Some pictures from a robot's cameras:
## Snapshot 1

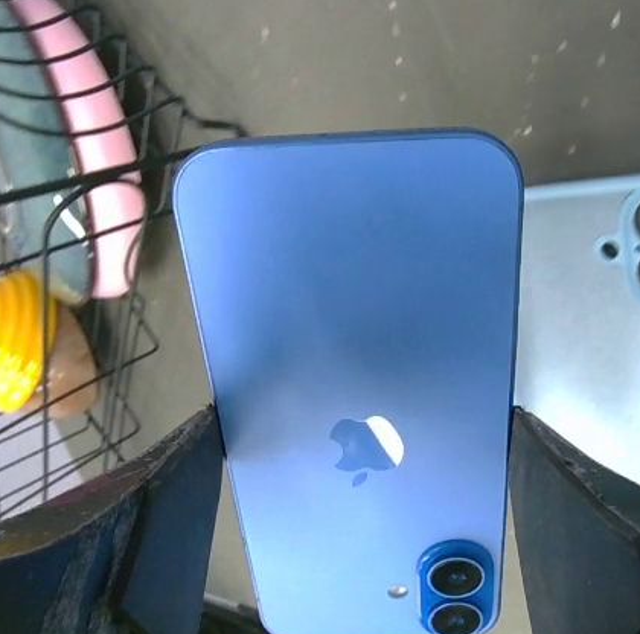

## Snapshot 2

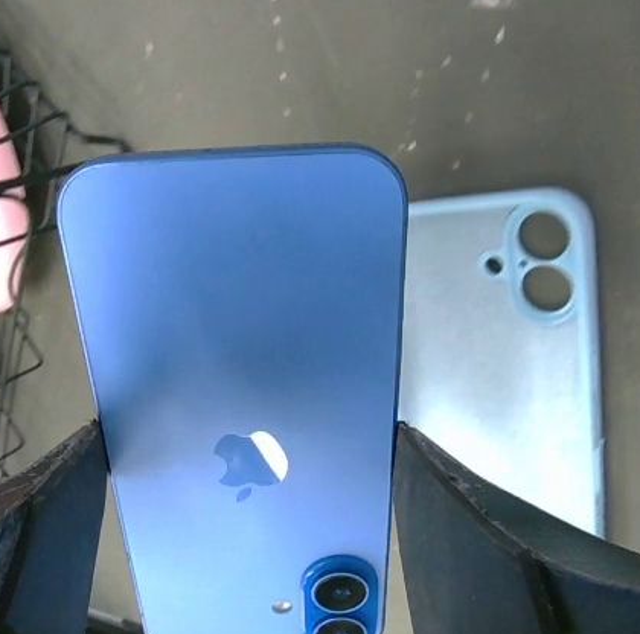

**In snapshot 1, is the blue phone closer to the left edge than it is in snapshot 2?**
no

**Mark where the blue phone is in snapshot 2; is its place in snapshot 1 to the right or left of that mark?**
right

